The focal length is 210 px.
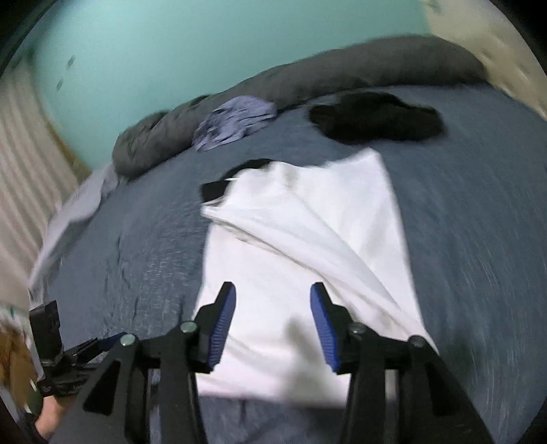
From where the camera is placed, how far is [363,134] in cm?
34.4

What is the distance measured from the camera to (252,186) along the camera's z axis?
0.290 meters

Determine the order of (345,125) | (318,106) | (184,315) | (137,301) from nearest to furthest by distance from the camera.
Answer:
(184,315)
(137,301)
(345,125)
(318,106)

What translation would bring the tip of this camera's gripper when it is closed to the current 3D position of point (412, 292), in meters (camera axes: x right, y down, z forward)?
(0.126, 0.017, 0.028)

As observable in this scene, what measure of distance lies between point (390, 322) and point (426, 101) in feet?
2.076

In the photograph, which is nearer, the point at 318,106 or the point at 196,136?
the point at 318,106

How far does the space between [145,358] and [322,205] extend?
24.6 cm

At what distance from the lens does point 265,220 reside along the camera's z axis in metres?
0.237

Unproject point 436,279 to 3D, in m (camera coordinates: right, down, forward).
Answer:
(0.156, 0.044, 0.154)

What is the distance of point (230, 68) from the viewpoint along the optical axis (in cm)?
75.6

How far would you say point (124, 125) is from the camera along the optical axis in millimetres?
1021

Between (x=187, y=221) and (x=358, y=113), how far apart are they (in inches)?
15.57

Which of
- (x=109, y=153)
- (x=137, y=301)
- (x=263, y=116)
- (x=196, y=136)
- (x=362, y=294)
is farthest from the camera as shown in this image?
(x=109, y=153)

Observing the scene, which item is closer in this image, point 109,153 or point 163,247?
point 163,247

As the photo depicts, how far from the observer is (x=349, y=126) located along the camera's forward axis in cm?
34.6

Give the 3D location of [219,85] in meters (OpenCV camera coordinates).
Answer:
(-0.269, -0.734, 0.829)

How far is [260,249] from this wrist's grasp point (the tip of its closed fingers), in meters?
0.114

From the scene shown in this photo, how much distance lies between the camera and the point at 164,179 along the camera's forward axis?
0.664 meters

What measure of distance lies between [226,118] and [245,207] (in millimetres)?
541

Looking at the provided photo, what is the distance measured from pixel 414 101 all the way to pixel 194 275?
689 millimetres

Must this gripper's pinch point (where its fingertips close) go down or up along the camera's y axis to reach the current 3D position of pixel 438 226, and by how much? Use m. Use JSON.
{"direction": "up", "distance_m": 0.044}

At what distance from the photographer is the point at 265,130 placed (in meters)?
0.594

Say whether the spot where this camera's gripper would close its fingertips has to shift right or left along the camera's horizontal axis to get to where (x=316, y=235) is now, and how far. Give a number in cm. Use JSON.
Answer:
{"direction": "right", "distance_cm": 4.3}

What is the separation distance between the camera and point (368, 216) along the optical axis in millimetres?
224

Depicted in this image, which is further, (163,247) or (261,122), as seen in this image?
(261,122)

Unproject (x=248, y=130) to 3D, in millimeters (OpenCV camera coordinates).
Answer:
(-83, -330, 616)

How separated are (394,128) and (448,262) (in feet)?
0.884
